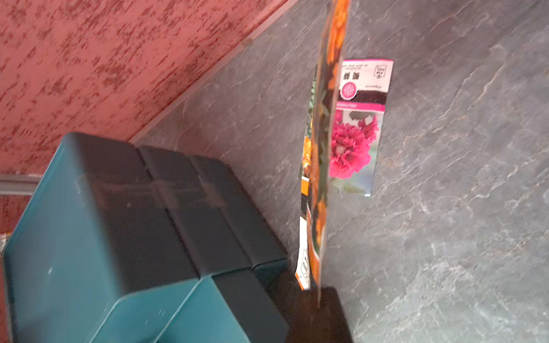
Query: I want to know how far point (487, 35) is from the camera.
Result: ~27.7 cm.
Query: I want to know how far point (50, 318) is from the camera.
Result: ~30.8 cm.
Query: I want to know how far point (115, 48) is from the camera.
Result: ~51.9 cm.
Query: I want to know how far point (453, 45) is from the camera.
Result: ~29.8 cm.
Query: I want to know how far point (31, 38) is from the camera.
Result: ~47.1 cm.
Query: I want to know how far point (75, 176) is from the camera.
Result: ~30.5 cm.
